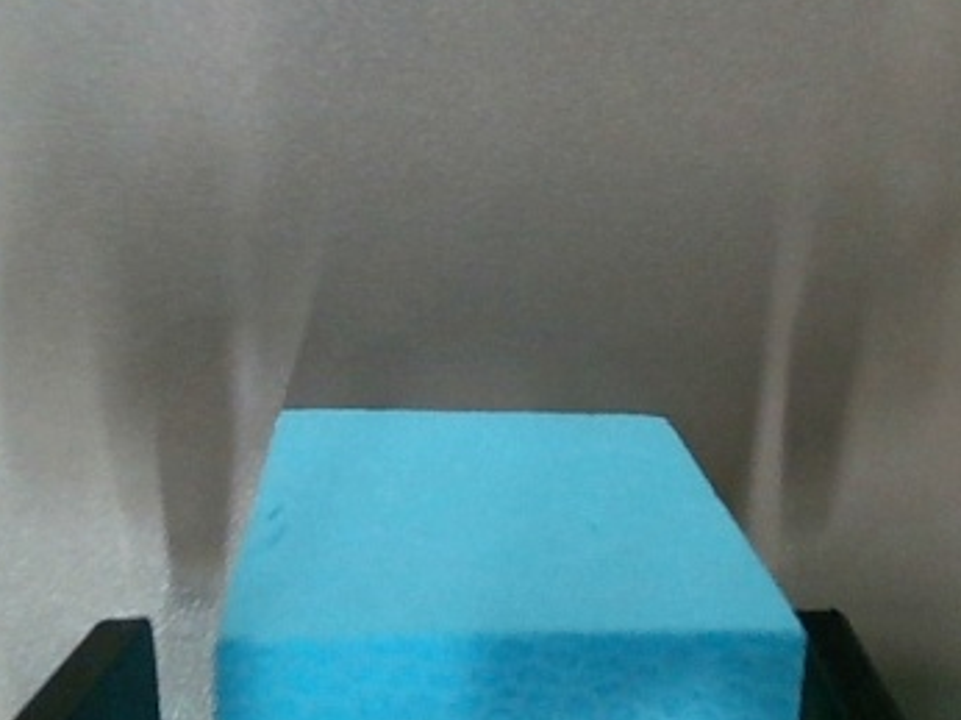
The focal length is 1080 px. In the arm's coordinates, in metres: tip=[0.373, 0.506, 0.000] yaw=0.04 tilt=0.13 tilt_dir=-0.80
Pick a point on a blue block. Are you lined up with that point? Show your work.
Blue block: at (498, 621)
Going straight down, the gripper lands at: (472, 601)
Offset right in the picture ≈ 0.001 m
Offset up in the picture ≈ 0.033 m
Picture right, in the arm's axes = (cos(yaw), sin(yaw)) = (cos(0.04), sin(0.04)) = (0.999, 0.040)
Picture up, in the arm's axes = (-sin(yaw), cos(yaw)) = (-0.040, 0.999)
Move = offset right * picture right + offset up * picture up = 0.001 * (0.999, 0.040) + 0.033 * (-0.040, 0.999) = (0.000, 0.033) m
Goal = tip + move = (0.373, 0.506) + (0.000, 0.033) = (0.373, 0.539) m
Distance to move = sqrt(0.000^2 + 0.033^2) = 0.033 m
Lined up (within 0.02 m)? 0.033 >= 0.02, so no
